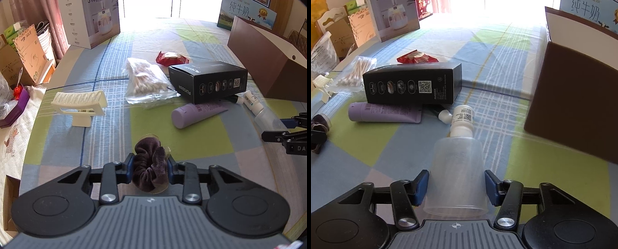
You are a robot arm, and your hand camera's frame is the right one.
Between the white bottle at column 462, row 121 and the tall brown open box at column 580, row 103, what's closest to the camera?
It looks like the tall brown open box is nearer.
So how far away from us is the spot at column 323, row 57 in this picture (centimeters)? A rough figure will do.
The depth is 77 cm.
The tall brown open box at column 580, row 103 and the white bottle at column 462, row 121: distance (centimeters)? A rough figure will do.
About 13 cm, straight-line.
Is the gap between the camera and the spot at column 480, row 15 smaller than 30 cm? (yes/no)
no
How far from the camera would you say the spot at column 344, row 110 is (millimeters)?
250 mm from the camera.
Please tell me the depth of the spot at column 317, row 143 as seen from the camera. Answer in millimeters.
The camera is 181 mm from the spot at column 317, row 143.
